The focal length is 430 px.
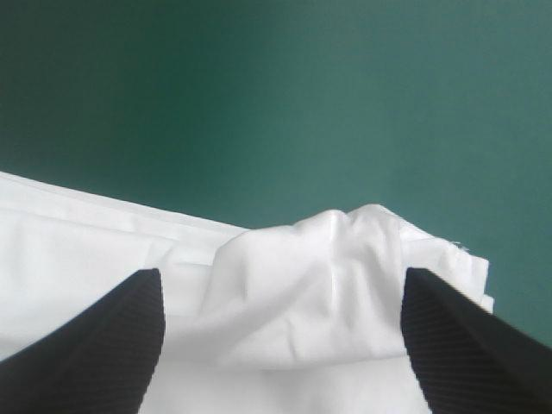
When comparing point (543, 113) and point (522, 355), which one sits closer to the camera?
point (522, 355)

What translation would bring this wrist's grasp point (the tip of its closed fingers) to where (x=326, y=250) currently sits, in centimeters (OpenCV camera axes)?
(2.2, -0.3, 7.0)

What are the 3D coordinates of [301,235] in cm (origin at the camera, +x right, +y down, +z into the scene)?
(1.2, 2.2, 19.3)

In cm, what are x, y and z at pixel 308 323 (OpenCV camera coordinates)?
(1.4, 5.9, 18.7)

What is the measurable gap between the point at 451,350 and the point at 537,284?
0.169 m

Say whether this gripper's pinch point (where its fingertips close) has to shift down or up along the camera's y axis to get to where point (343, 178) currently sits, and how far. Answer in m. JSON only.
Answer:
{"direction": "up", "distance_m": 0.037}

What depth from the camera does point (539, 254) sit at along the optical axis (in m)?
0.231

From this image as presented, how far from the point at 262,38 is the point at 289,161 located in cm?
8.4

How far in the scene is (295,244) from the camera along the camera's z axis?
0.190m

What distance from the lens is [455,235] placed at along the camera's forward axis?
0.770ft

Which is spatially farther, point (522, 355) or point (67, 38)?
point (67, 38)

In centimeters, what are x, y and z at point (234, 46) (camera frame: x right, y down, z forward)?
(-2.6, -8.9, 27.1)

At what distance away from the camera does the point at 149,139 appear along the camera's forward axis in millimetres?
256

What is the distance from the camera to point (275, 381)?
21.1cm

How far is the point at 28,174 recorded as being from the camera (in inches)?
9.91

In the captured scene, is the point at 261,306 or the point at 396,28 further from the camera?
the point at 396,28

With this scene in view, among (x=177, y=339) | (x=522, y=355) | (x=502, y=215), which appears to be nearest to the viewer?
(x=522, y=355)

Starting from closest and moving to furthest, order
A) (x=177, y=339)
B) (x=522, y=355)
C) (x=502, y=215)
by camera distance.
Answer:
(x=522, y=355) < (x=177, y=339) < (x=502, y=215)

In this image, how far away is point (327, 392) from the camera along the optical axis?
0.213 meters

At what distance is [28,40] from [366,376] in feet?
0.939

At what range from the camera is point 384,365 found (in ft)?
0.711

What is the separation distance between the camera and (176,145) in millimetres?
255

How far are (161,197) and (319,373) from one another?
12.8 centimetres

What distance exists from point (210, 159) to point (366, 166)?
91 mm

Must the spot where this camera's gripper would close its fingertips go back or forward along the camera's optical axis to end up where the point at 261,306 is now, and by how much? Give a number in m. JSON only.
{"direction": "forward", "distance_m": 0.058}

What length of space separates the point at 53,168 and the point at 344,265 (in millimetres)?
179

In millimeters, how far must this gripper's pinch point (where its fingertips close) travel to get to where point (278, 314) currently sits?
67
